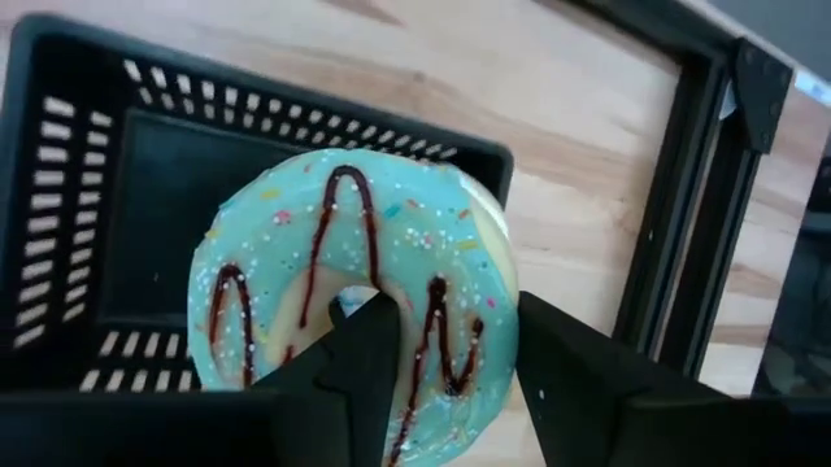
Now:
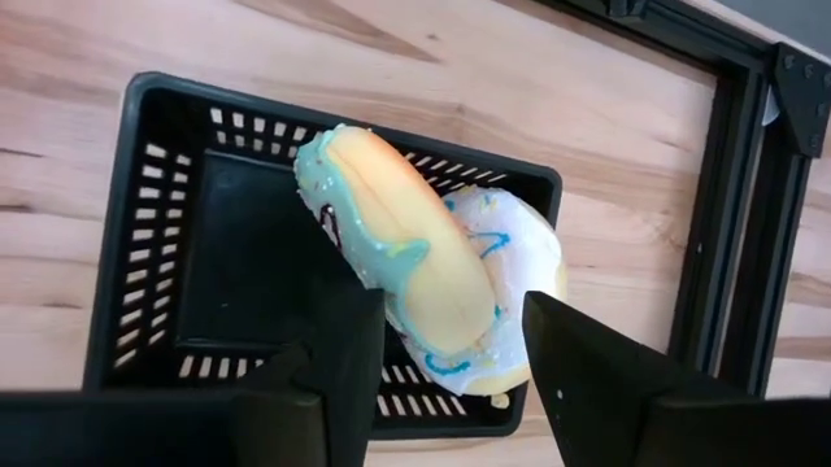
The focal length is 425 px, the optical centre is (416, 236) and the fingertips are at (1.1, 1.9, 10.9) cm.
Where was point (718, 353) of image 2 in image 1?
[660, 336]
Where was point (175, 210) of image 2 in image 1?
[93, 174]
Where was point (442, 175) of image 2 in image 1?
[392, 147]
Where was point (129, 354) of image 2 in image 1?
[35, 331]
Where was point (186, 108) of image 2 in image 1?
[101, 58]
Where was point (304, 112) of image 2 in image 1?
[230, 70]
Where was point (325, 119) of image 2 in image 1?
[253, 81]
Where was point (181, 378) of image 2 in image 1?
[102, 355]
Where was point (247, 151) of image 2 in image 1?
[179, 112]
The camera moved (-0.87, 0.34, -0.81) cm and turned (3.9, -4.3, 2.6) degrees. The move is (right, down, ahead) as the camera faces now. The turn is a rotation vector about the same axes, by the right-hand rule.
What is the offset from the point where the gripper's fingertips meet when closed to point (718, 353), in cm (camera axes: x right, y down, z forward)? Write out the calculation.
Same point in image 1: (660, 336)
Lens distortion: small
Corrected for the turn = (660, 336) rotated by (-3.9, 4.3, -2.6) degrees = (715, 360)
Parallax in y = 360 − 353 = 7 px, too small to triangulate
Depth ≈ 27.8 cm
Right of the camera ≈ 20.0 cm
Down from the camera ≈ 7.8 cm
From the fingertips = (right, down, depth) − fingertips = (20.0, 7.8, 27.8) − (1.1, 1.9, 10.9) = (18.9, 5.9, 16.9) cm
Would closing now pinch that exact spot? no
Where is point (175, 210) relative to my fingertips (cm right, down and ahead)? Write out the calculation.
Same point in image 1: (93, 174)
Lens distortion: small
Corrected for the turn = (93, 174) rotated by (-3.9, 4.3, -2.6) degrees = (141, 219)
Parallax in x = 141 − 175 = -34 px
Pixels from centre = 141 − 416 = -275 px
Depth = (focal length × move right − pixels from centre × move ahead) ÷ parallax = (425 × (-0.87) − (-275) × (-0.81)) ÷ (-34) = (-369.75 − 222.75) ÷ (-34) = -592.5 ÷ (-34) = 17.4 cm
Right of the camera = (x − centre x) × depth ÷ focal length = (175 − 416) × 17.4 ÷ 425 = -9.9 cm
Down from the camera = (y − centre y) × depth ÷ focal length = (210 − 236) × 17.4 ÷ 425 = -1.1 cm
From the fingertips = (right, down, depth) − fingertips = (-9.9, -1.1, 17.4) − (1.1, 1.9, 10.9) = (-11.0, -3.0, 6.5) cm
Would closing now pinch that exact spot? no
